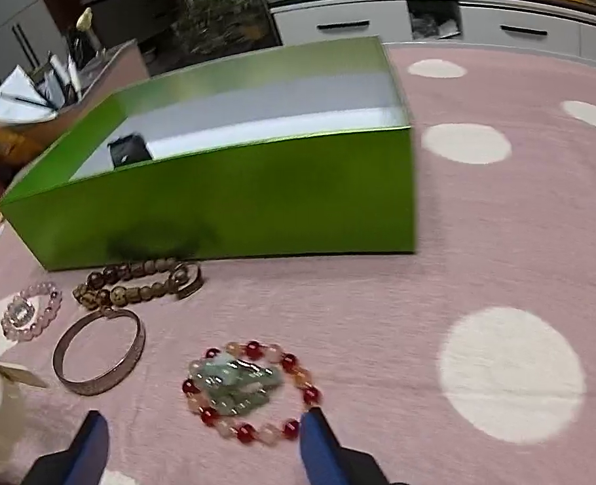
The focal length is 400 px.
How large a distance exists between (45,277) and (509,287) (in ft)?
1.060

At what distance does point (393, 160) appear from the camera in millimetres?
185

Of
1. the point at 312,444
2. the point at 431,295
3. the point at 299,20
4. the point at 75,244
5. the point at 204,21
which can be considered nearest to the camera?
the point at 312,444

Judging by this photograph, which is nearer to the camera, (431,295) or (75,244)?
(431,295)

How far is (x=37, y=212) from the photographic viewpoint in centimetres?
23.5

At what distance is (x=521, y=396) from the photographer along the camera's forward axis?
0.146 metres

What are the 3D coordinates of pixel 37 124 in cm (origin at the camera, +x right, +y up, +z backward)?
(-33.4, 17.6, -44.4)

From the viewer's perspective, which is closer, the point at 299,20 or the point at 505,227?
the point at 505,227

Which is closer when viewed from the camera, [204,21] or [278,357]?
[278,357]

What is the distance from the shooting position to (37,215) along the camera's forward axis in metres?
0.237

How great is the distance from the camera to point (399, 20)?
5.176ft

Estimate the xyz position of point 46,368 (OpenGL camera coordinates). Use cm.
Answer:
(-15.1, -7.3, -20.2)

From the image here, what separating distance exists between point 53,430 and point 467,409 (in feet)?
0.670

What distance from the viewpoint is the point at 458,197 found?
253 mm

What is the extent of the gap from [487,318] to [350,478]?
130mm

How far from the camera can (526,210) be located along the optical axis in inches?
9.22

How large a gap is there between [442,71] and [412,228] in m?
0.332

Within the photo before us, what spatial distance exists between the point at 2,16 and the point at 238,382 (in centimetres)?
322.0

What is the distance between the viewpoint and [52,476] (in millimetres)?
64

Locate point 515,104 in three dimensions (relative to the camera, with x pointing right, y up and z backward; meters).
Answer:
(0.228, 0.147, -0.354)

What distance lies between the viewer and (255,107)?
387 millimetres

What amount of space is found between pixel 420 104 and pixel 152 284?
0.989 ft

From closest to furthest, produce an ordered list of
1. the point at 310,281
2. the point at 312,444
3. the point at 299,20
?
the point at 312,444, the point at 310,281, the point at 299,20
